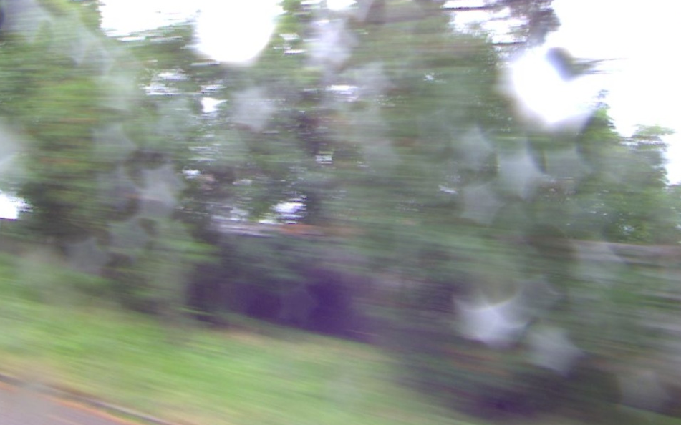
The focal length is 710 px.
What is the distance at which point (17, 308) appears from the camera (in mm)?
8487

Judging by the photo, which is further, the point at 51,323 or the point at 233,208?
the point at 233,208

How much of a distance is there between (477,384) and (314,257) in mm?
4399

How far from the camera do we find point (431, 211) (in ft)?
21.5

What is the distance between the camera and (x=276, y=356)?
7490mm

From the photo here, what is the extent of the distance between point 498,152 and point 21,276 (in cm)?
880

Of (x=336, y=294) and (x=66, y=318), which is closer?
(x=66, y=318)

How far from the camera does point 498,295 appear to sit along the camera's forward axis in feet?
17.5

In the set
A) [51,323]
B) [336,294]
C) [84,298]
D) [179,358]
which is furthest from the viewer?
[336,294]

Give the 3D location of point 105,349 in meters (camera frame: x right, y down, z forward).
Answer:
(-2.36, 1.32, 6.93)

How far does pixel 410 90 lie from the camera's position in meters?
5.91

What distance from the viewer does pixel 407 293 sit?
22.1 ft

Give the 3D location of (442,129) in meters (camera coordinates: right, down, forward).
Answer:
(0.74, -0.57, 5.22)

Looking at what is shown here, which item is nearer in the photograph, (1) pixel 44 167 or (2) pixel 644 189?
(2) pixel 644 189

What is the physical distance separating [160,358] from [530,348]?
3453 mm

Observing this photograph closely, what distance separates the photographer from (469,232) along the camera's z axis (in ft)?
17.4

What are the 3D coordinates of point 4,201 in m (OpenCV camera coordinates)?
(-4.62, -0.14, 9.57)

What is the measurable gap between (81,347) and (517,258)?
4.25 metres

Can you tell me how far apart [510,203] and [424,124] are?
105 centimetres

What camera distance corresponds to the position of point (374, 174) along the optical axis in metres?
5.88

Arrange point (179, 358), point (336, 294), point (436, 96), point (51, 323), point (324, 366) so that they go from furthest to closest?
1. point (336, 294)
2. point (51, 323)
3. point (324, 366)
4. point (179, 358)
5. point (436, 96)

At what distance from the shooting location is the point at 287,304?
12043 millimetres

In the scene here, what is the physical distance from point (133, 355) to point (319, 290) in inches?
201
